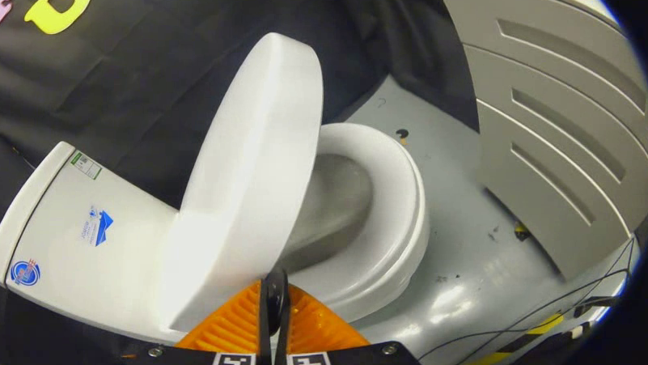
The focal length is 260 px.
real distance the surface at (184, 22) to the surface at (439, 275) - 1192 millimeters
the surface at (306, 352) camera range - 78 millimeters
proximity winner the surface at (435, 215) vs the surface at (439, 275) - the surface at (439, 275)
